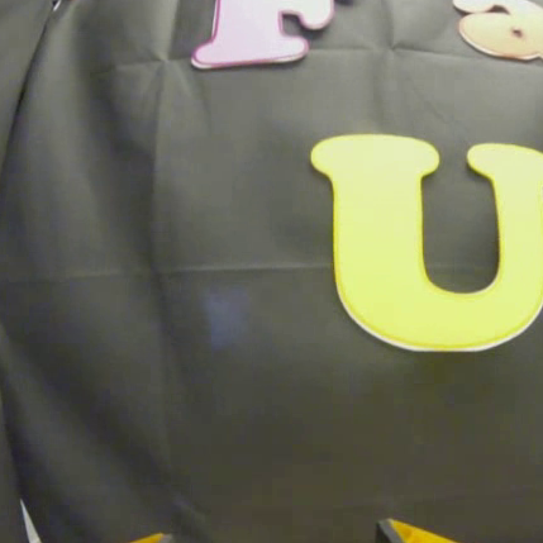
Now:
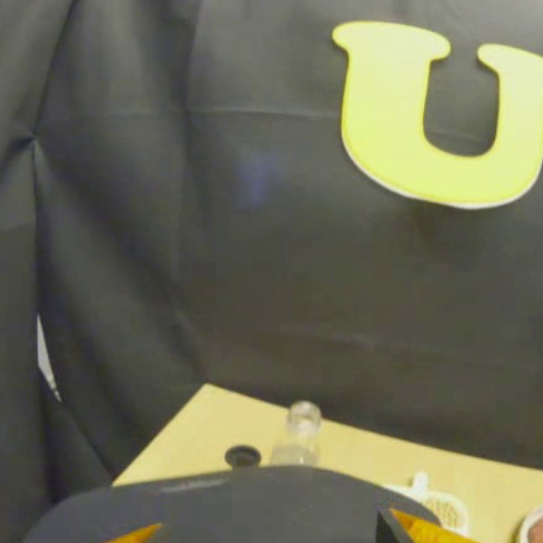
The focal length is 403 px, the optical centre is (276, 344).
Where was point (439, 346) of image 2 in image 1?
[467, 490]
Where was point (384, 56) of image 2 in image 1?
[371, 180]
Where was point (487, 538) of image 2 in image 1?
out of view
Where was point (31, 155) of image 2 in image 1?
out of view
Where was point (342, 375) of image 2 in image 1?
[370, 537]
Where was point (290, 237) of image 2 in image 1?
[294, 410]
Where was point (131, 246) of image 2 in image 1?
[113, 428]
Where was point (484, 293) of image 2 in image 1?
[504, 429]
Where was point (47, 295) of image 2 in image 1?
[28, 480]
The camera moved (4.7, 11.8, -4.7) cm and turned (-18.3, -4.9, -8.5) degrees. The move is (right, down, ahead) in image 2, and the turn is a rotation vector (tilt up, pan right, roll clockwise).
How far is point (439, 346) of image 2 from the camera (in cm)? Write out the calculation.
Match in image 1: (467, 490)
Lens distortion: too large to triangulate
Estimated depth ≈ 61.1 cm
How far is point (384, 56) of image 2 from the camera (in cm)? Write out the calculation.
Match in image 1: (371, 180)
Lens distortion: too large to triangulate
Estimated depth ≈ 42.6 cm
